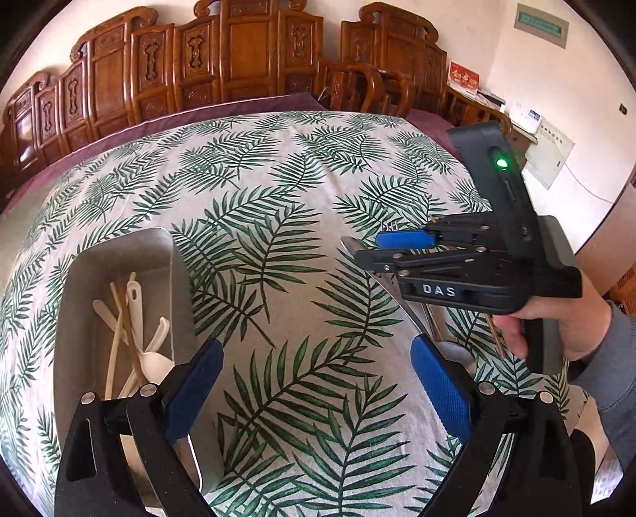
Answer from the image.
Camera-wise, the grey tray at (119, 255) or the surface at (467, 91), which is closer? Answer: The grey tray at (119, 255).
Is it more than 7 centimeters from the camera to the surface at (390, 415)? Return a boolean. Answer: True
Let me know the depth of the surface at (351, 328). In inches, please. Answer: Approx. 7.9 inches.
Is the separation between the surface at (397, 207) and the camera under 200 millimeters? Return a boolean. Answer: False
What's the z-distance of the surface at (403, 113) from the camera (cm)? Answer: Approx. 65.1 centimeters.
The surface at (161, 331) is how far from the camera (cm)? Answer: Approx. 16.1 centimeters.
